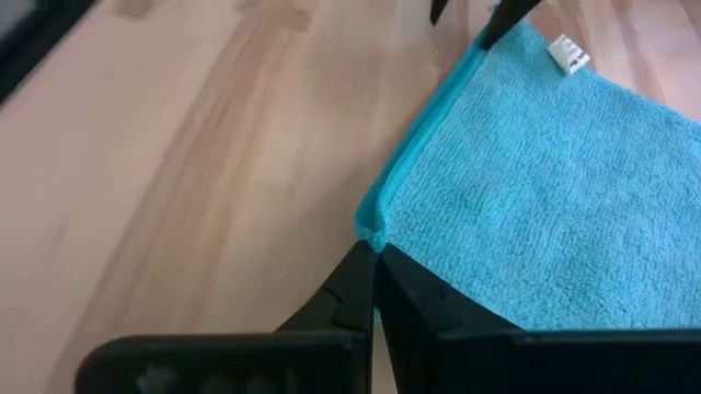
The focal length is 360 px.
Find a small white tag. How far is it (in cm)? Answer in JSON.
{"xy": [571, 58], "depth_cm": 19.3}
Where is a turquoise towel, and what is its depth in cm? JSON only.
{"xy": [533, 195], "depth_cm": 15.8}
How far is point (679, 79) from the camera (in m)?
0.235
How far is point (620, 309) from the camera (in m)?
0.138
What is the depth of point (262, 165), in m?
0.143
